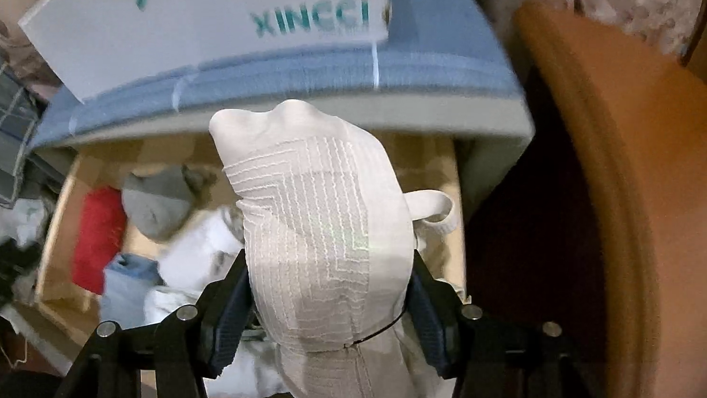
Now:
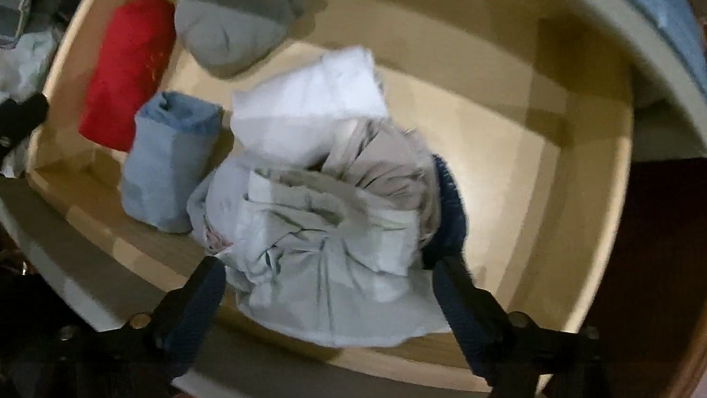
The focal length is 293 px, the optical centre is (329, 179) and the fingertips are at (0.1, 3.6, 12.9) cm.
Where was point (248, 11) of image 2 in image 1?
[163, 195]
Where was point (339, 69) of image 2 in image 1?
[208, 227]
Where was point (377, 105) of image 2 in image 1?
[233, 244]
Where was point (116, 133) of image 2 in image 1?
[95, 281]
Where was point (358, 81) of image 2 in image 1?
[219, 232]
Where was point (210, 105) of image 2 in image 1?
[148, 260]
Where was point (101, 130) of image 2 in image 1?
[85, 280]
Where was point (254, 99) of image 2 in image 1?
[170, 253]
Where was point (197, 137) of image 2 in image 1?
[142, 280]
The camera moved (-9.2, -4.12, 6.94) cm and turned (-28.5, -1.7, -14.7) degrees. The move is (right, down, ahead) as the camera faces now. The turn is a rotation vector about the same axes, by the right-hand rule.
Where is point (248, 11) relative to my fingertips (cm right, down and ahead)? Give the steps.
In image 1: (163, 195)
Lens distortion: too large to triangulate
Depth ≈ 17.0 cm
Right of the camera ≈ -5.5 cm
Down from the camera ≈ -11.4 cm
From the fingertips = (right, down, depth) - fingertips = (-5.5, -11.4, 17.0) - (0.1, 3.6, 12.9) = (-5.6, -15.0, 4.1) cm
Between the fingers? no
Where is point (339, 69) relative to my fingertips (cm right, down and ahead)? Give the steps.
In image 1: (208, 227)
Lens distortion: too large to triangulate
Depth ≈ 15.0 cm
Right of the camera ≈ 0.5 cm
Down from the camera ≈ -5.9 cm
From the fingertips = (right, down, depth) - fingertips = (0.5, -5.9, 15.0) - (0.1, 3.6, 12.9) = (0.4, -9.5, 2.1) cm
Between the fingers? no
